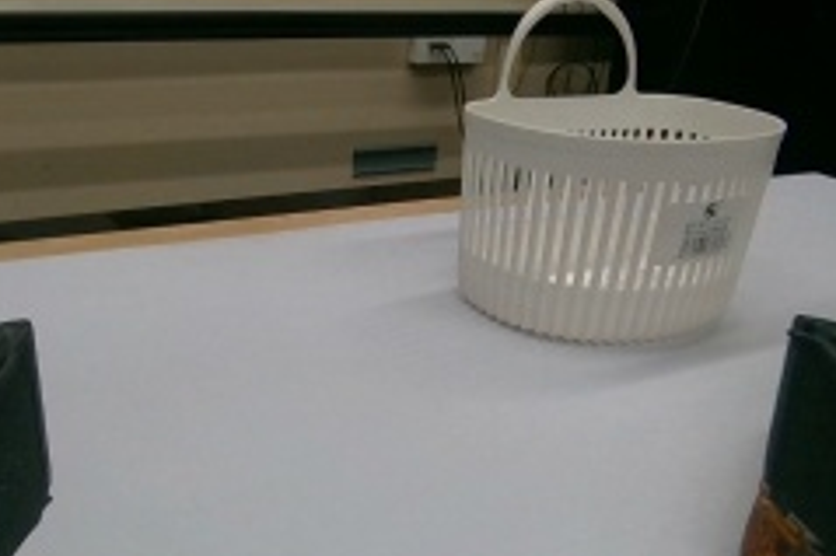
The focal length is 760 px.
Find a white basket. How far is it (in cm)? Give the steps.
Position in the image: (613, 183)
Edge pixels: (466, 131), (752, 223)
Span in pixels = sqrt((752 - 466)^2 + (223 - 131)^2) = 300 px
Real span ≈ 14.2 cm
Depth = focal length * real span / span in pixels = 760 * 14.2 / 300 = 36.0 cm
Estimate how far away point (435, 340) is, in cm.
36.9
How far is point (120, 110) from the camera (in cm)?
143.3
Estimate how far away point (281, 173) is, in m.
1.63
